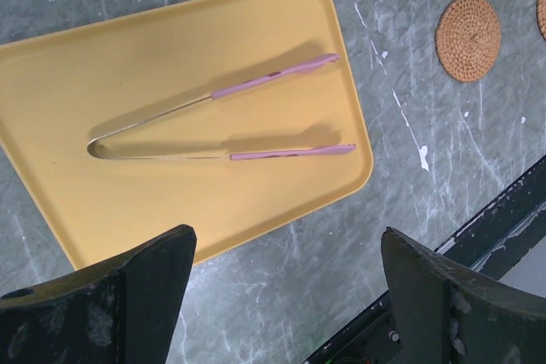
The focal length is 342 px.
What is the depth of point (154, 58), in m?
0.294
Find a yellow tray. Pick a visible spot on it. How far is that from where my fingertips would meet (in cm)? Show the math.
Where the fingertips would meet: pixel (286, 231), depth ≈ 14.9 cm
Yellow tray: pixel (60, 94), depth ≈ 27.5 cm
Ahead = object depth − fingertip depth = 27.5 − 14.9 = 12.6 cm
Right of the fingertips ≈ -18.9 cm
Down from the fingertips ≈ -9.6 cm
Total distance = √(ahead² + right² + down²) = √(12.6² + (-18.9)² + (-9.6)²) = 24.7 cm
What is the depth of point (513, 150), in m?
0.478
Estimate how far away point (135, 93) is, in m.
0.294
